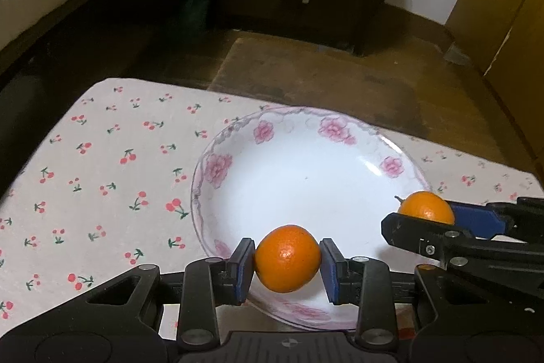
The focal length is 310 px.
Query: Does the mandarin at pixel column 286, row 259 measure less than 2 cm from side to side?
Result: nope
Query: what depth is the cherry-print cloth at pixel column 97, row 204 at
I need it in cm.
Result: around 19.8 cm
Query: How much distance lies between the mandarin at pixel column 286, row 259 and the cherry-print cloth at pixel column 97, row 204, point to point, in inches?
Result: around 6.2 in
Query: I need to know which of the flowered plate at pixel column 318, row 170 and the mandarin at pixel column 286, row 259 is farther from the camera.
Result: the flowered plate
